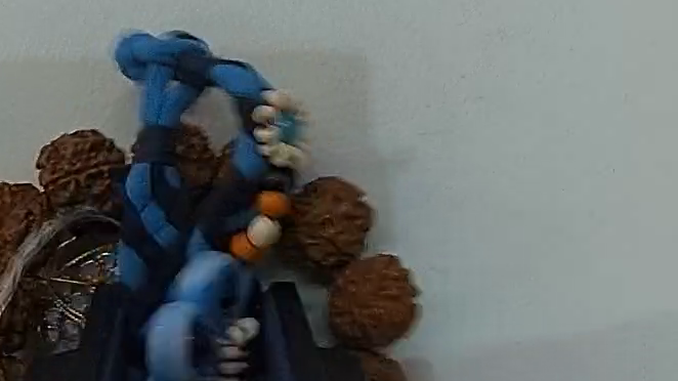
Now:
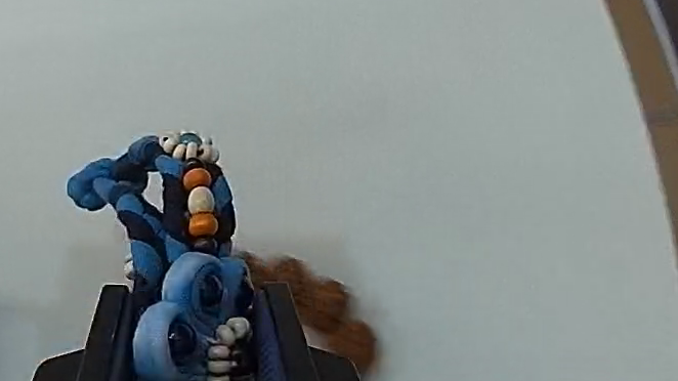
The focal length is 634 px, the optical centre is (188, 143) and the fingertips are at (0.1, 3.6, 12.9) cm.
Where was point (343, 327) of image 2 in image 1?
[361, 263]
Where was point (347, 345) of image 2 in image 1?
[364, 285]
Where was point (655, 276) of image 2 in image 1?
out of view
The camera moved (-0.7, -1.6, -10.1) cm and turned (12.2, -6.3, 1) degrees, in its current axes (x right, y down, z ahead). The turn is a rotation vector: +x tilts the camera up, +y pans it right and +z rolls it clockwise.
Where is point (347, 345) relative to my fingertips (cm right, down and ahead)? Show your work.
In image 1: (364, 285)
Lens distortion: large, but it mostly cancels out here
Corrected for the turn = (364, 285) rotated by (-12.2, 6.3, -1) degrees = (463, 441)
Shift in x = 463 - 347 = 116 px
Pixels from centre = 463 - 188 = 275 px
Depth = (focal length · move right - pixels from centre · move ahead) / shift = (634 · (-0.7) - 275 · (-10.1)) / 116 = (-443.8 - (-2777.5)) / 116 = 2333.7 / 116 = 20.1 cm
Right of the camera ≈ 5.4 cm
Down from the camera ≈ 6.8 cm
From the fingertips = (right, down, depth) - fingertips = (5.4, 6.8, 20.1) - (0.1, 3.6, 12.9) = (5.3, 3.2, 7.2) cm
Between the fingers? no
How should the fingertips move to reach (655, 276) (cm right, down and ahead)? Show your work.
In image 1: out of view, so can't triangulate
Estimated depth ≈ 19.1 cm
Right of the camera ≈ 18.0 cm
Down from the camera ≈ 5.1 cm
From the fingertips = (right, down, depth) - fingertips = (18.0, 5.1, 19.1) - (0.1, 3.6, 12.9) = (17.9, 1.5, 6.2) cm
Between the fingers? no
